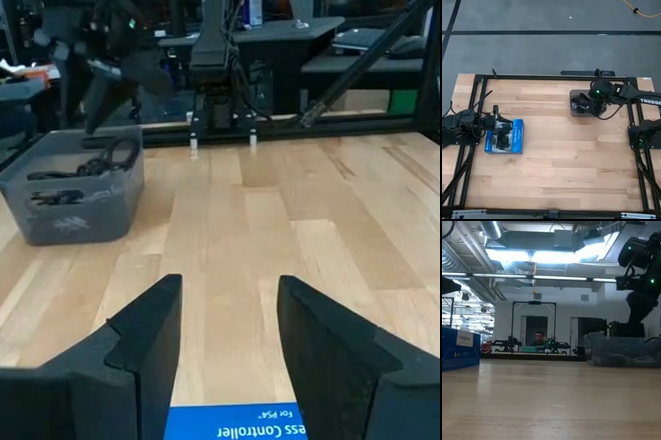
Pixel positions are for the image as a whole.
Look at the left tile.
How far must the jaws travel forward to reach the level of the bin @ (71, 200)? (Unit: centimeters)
32 cm

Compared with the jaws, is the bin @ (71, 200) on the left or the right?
left

